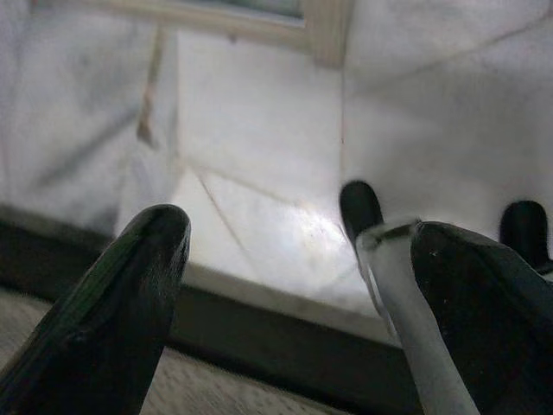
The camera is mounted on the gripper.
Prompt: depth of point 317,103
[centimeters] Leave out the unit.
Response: 60.9

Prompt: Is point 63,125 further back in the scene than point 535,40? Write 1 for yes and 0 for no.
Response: 1

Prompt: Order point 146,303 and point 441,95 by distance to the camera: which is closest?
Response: point 146,303

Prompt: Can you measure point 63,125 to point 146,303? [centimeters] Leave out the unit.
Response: 76.3

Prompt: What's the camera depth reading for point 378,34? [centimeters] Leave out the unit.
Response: 58.6

